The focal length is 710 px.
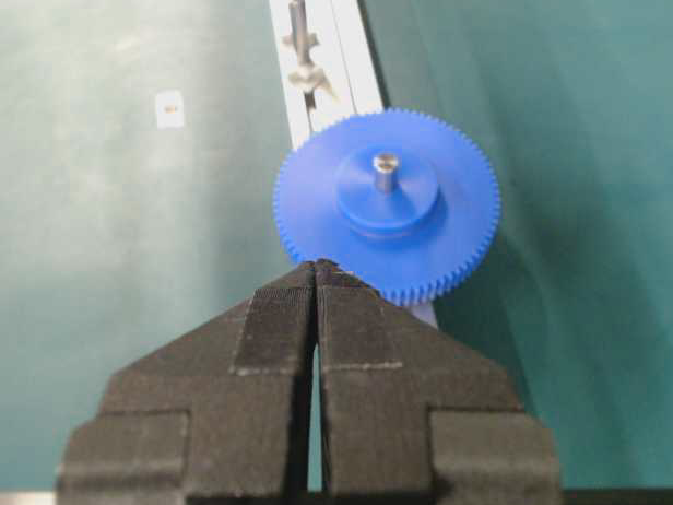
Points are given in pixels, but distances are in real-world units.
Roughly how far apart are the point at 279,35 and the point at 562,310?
0.263 metres

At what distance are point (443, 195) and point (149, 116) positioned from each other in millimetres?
223

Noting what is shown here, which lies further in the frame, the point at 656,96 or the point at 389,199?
the point at 656,96

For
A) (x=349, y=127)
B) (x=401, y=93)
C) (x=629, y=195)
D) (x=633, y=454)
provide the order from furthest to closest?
(x=401, y=93), (x=629, y=195), (x=349, y=127), (x=633, y=454)

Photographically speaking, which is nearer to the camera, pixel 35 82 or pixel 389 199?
pixel 389 199

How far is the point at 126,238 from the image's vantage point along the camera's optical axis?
0.432 m

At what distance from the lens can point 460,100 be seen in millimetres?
473

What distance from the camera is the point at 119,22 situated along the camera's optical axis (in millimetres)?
531

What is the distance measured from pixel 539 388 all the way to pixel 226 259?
0.190m

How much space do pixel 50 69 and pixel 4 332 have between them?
0.683 ft

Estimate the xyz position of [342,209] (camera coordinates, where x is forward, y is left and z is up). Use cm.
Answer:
(35.7, -0.3, 2.2)

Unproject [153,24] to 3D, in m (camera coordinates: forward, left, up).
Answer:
(0.528, 0.136, 0.169)

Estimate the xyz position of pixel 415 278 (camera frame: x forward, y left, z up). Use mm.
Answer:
(348, -39, -13)

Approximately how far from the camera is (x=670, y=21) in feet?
1.645

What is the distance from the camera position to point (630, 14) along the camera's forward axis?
0.506 meters

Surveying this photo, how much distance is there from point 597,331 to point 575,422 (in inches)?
2.12

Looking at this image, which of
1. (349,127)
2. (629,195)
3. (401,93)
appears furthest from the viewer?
(401,93)

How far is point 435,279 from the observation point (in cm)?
34.7

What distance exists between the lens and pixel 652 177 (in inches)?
17.12

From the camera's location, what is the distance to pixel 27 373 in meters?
0.389

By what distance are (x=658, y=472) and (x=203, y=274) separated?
26.2 cm

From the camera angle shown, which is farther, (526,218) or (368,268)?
(526,218)

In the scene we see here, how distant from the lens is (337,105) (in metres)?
0.446
